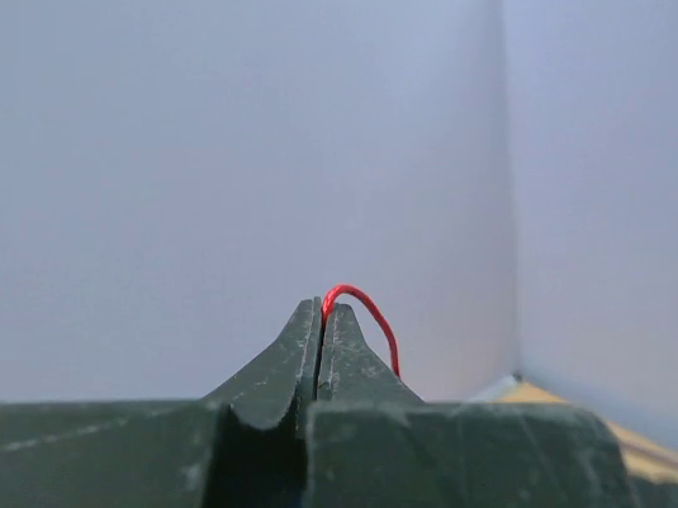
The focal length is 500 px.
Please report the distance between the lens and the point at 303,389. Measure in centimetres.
8.2 centimetres
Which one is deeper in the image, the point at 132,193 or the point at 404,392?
The point at 132,193
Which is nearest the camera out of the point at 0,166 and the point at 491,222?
The point at 0,166
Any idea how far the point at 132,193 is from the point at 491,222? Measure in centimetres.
64.5 centimetres
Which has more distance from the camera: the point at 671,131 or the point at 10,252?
The point at 671,131
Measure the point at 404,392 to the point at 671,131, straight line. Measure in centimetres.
80.5 centimetres
